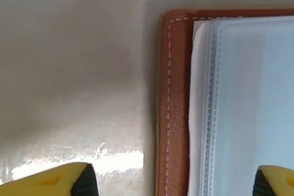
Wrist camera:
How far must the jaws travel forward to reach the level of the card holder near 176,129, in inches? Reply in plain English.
Along the gripper's pointing direction, the card holder near 176,129 lies ahead of the fingertips by 1.1 inches.
